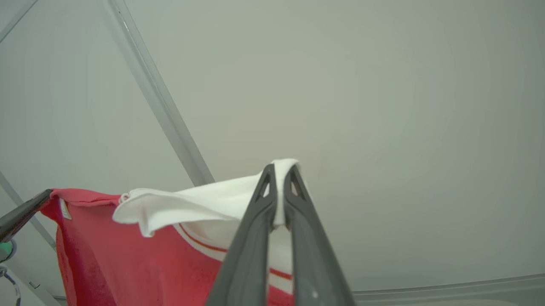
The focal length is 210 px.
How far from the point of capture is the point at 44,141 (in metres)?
0.75

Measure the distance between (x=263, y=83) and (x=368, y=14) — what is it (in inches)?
10.21

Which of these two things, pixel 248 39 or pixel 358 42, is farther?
pixel 248 39

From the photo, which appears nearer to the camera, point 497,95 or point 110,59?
point 497,95

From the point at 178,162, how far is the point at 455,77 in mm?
736

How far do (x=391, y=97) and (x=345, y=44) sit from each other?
155 mm

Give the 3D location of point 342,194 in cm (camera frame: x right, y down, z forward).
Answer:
(19.6, 11.6, 57.6)

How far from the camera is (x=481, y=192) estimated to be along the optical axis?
49.3 centimetres

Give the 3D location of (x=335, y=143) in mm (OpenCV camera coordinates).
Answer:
(160, -24, 529)

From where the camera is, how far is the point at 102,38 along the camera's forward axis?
0.56 metres

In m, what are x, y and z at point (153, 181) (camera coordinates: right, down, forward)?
(-0.400, 0.098, 0.707)

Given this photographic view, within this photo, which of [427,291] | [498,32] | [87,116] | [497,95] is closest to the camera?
[498,32]

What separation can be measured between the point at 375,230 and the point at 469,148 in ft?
1.01

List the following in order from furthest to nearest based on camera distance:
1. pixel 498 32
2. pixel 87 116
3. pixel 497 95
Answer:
pixel 87 116 → pixel 497 95 → pixel 498 32

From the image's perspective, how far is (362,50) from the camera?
439mm

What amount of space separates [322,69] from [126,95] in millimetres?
555

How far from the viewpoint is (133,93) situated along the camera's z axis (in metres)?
0.60

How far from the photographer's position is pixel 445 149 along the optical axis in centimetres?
47.8

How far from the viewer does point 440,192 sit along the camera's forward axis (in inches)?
20.28

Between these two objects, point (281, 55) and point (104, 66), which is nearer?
point (281, 55)

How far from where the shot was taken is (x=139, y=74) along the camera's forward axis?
57.2cm

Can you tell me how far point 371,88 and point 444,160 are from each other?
0.814 feet

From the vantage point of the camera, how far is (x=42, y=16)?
22.10 inches
